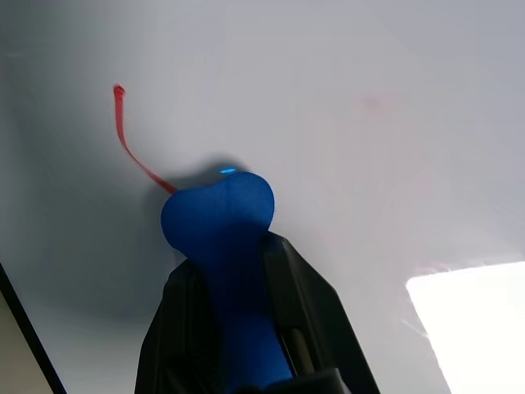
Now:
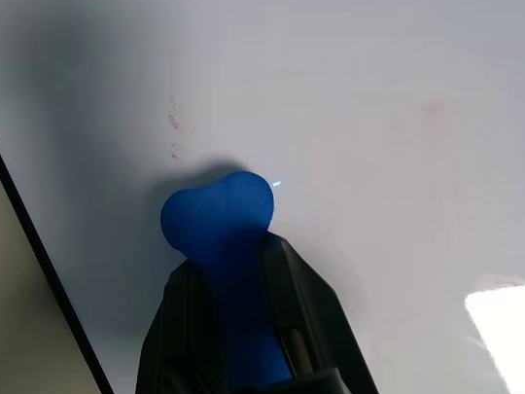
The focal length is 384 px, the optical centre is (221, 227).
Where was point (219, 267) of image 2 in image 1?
moved
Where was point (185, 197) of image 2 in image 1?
moved
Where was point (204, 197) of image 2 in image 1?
moved
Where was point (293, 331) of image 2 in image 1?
on the gripper
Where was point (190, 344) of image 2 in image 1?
on the gripper
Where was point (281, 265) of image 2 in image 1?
on the gripper
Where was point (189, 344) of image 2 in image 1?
on the gripper
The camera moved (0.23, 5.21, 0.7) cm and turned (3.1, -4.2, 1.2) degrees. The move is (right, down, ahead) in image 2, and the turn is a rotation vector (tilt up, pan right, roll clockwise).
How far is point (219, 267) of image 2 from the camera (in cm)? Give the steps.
In image 1: it moved, so can't triangulate
Estimated depth ≈ 13.0 cm
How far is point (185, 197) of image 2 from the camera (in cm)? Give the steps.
In image 1: it moved, so can't triangulate
Estimated depth ≈ 12.7 cm
